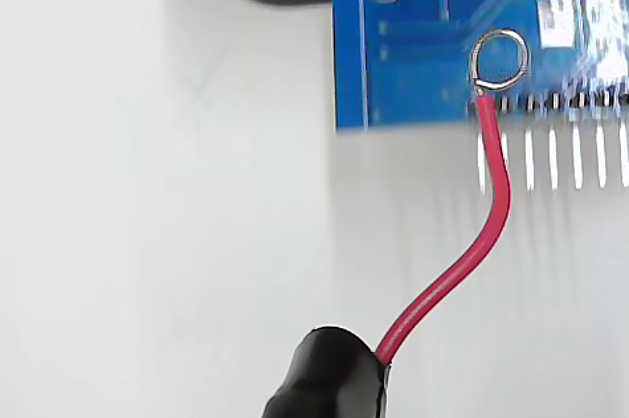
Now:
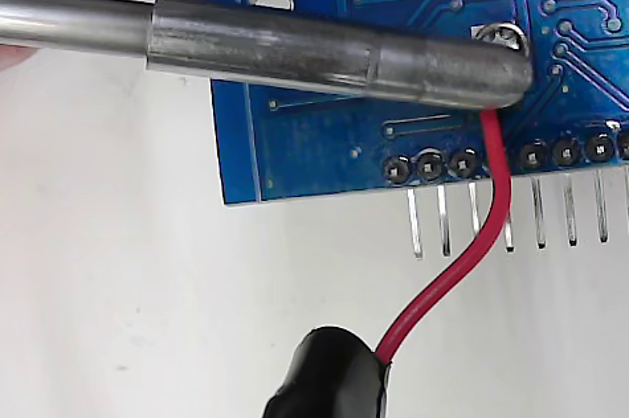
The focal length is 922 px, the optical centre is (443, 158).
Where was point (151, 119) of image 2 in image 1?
[214, 114]
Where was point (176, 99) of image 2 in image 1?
[239, 98]
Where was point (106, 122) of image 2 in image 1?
[171, 114]
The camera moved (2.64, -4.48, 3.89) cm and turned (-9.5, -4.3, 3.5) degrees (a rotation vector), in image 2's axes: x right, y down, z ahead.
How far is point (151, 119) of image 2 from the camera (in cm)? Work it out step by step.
In image 1: (214, 114)
Lens distortion: too large to triangulate
Depth by eye ≈ 23.4 cm
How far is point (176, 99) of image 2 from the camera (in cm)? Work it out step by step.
In image 1: (239, 98)
Lens distortion: too large to triangulate
Depth by eye ≈ 23.3 cm
